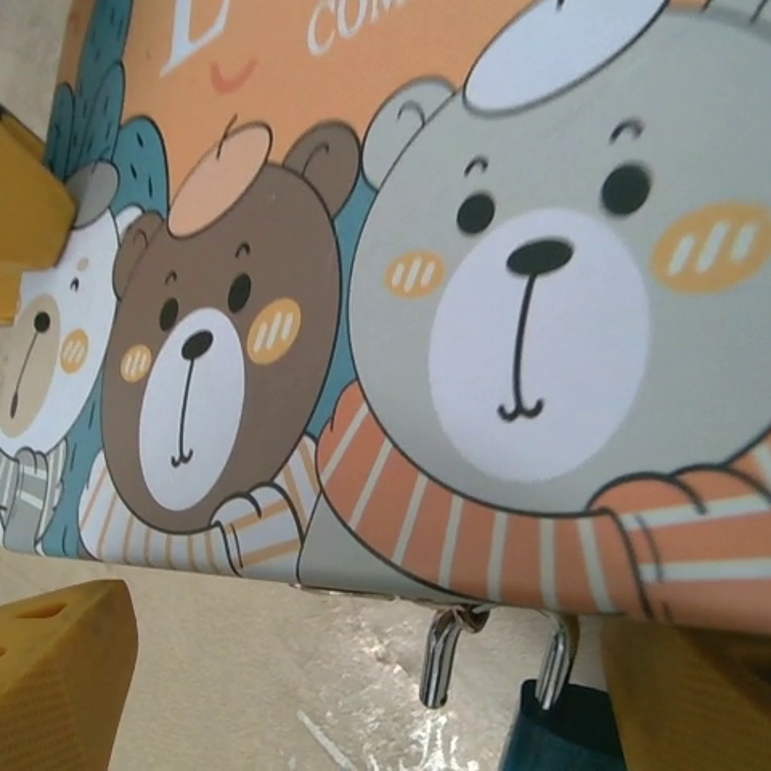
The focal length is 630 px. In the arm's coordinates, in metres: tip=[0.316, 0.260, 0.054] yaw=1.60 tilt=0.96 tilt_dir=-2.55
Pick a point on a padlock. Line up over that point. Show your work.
Padlock: at (562, 742)
Going straight down, the gripper lands at: (500, 602)
Error right in the picture ~ 0.019 m
Error up in the picture ~ -0.020 m
Picture right, in the arm's axes = (cos(yaw), sin(yaw)) = (cos(1.60), sin(1.60)) = (-0.029, 1.000)
Picture up, in the arm's axes = (-sin(yaw), cos(yaw)) = (-1.000, -0.029)
Move = error right * picture right + error up * picture up = 0.019 * (-0.029, 1.000) + (-0.020) * (-1.000, -0.029) = (0.019, 0.020) m
New position = tip + move = (0.316, 0.260) + (0.019, 0.020) = (0.335, 0.280) m
Distance to move = sqrt(0.019**2 + 0.020**2) = 0.028 m
Already lined up (within 0.02 m)? 0.028 >= 0.02, so no
